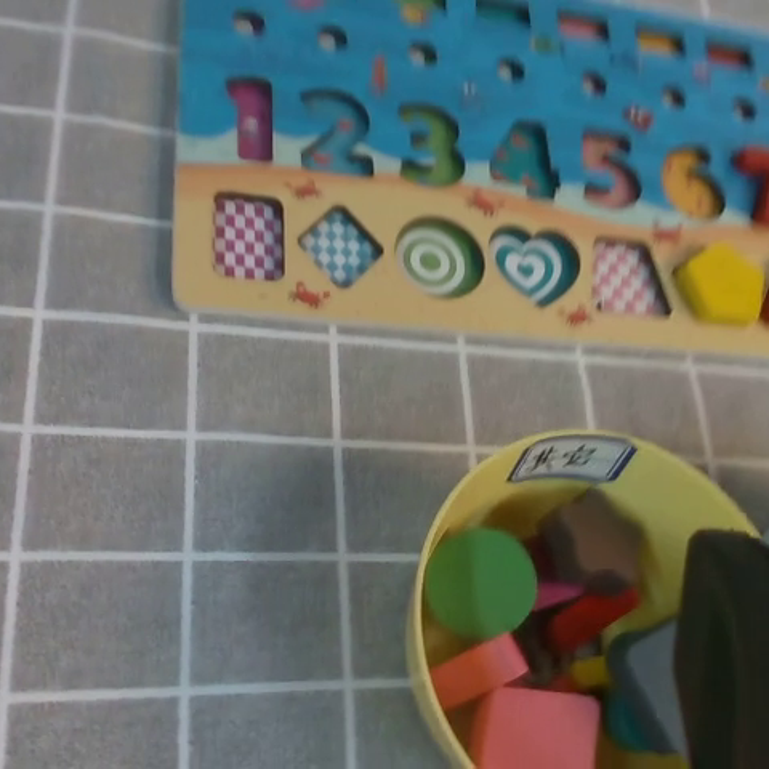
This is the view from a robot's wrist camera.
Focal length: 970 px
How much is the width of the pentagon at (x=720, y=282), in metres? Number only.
0.035
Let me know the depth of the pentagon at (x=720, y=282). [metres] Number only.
0.378
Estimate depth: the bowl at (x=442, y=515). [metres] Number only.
0.263
